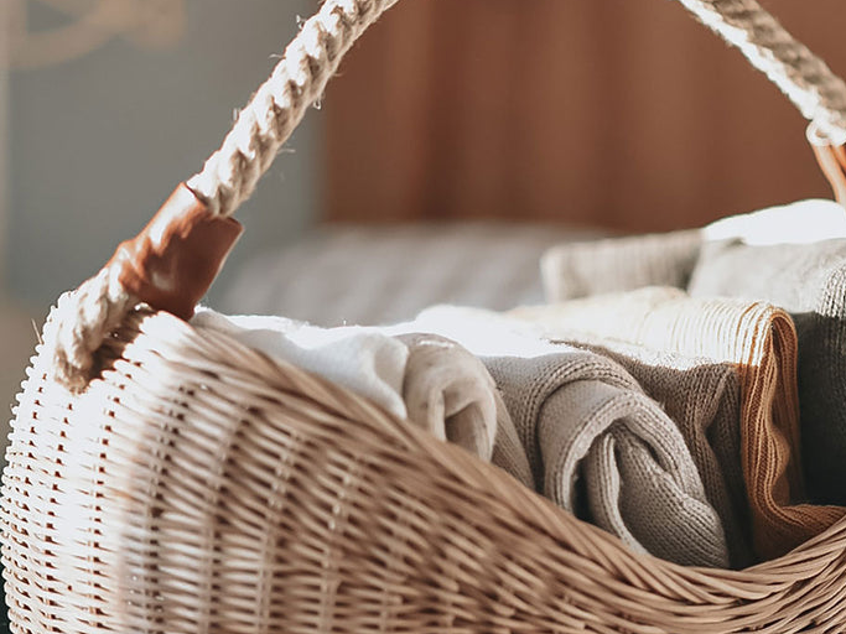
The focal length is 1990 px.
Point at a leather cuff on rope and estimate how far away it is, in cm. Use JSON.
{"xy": [143, 280], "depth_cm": 79.1}
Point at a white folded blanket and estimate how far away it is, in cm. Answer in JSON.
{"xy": [394, 377], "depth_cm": 78.5}
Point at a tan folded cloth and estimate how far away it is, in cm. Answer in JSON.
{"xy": [714, 396], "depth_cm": 86.7}
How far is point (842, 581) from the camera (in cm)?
85.5
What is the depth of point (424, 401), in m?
0.788
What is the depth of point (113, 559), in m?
0.777
